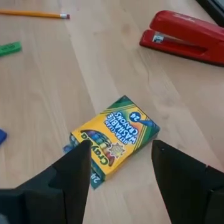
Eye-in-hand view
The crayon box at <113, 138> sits 27 cm from the camera.
